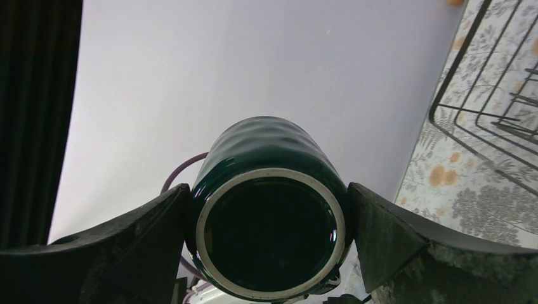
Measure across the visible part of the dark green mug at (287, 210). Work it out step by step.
Real size ≈ 7.4 cm
Endpoints: (190, 203), (349, 215)
Apparent size = √((349 - 190)² + (215 - 203)²) = 159 px
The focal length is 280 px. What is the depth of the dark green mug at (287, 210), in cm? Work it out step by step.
Depth = focal length × real size / apparent size = 280 × 7.4 / 159 = 13.0 cm
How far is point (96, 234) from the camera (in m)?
0.08
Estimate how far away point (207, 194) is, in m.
0.12
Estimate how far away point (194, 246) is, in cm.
12.4
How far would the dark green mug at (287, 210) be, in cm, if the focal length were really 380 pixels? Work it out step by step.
Depth = focal length × real size / apparent size = 380 × 7.4 / 159 = 17.7 cm
